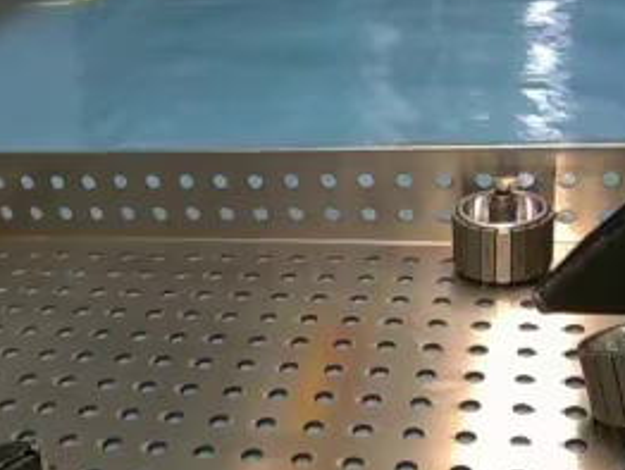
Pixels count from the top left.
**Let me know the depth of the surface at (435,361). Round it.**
30 centimetres

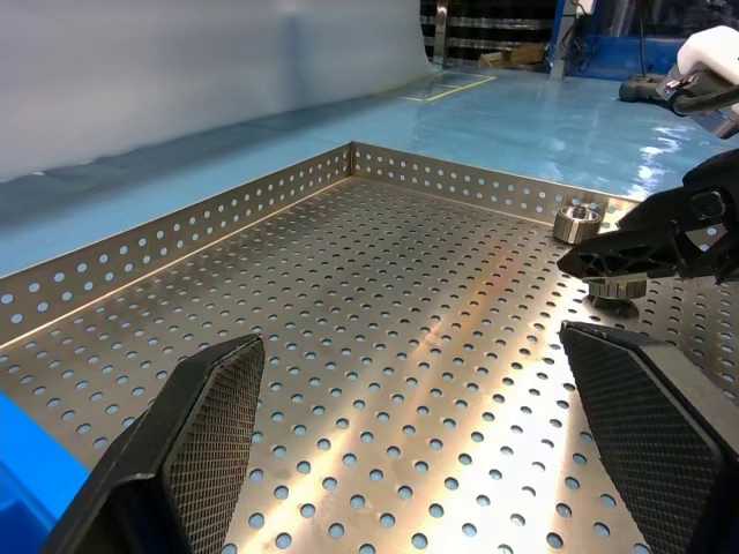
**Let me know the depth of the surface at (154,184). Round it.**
50 centimetres

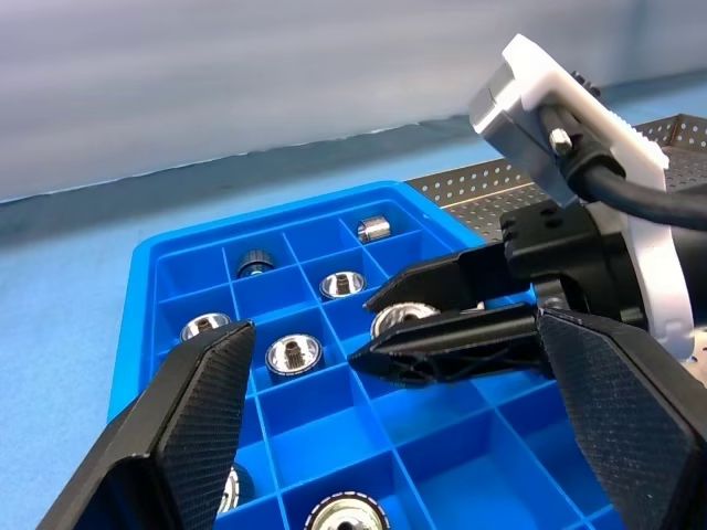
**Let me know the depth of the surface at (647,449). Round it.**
7 centimetres

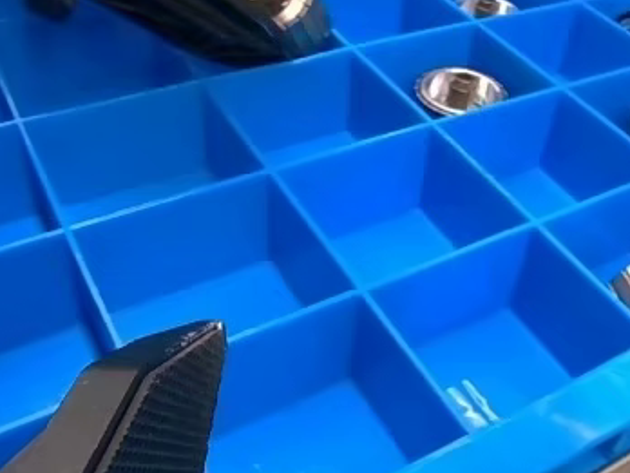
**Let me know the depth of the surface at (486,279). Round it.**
20 centimetres

